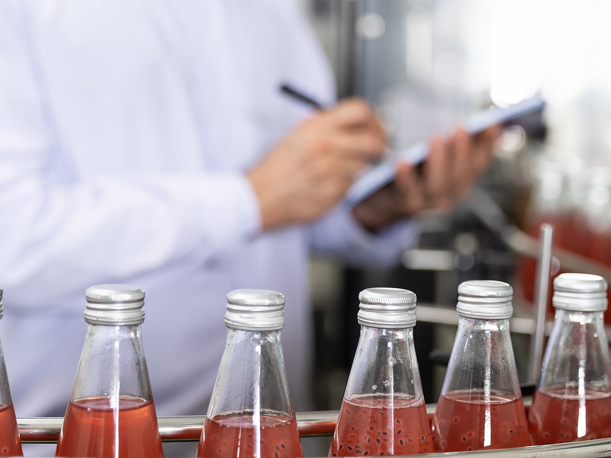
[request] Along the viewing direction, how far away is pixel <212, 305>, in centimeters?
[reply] 127.1 centimeters
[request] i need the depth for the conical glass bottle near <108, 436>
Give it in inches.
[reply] 24.0 inches
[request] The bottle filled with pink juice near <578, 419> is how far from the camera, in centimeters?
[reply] 66.9 centimeters
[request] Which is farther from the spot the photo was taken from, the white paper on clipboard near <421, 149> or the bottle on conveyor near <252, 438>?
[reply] the white paper on clipboard
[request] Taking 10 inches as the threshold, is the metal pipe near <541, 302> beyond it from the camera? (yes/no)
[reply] yes
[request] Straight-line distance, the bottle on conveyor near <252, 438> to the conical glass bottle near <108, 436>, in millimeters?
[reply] 70 millimeters
